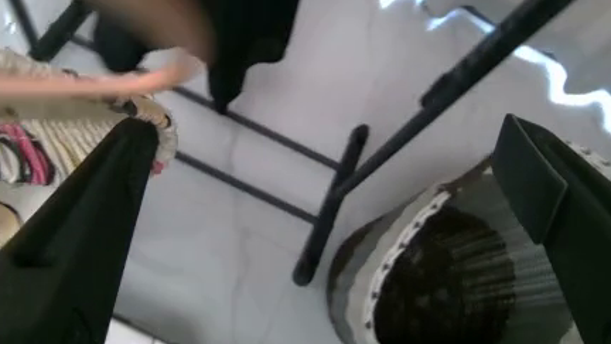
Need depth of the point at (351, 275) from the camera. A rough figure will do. 29 inches
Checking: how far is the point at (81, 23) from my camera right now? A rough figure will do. 41 inches
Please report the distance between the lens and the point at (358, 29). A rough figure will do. 49 inches
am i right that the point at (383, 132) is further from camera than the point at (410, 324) Yep
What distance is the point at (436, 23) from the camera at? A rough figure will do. 52 inches
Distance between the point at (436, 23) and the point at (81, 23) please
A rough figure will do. 38 inches
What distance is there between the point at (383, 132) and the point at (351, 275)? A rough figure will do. 20 inches
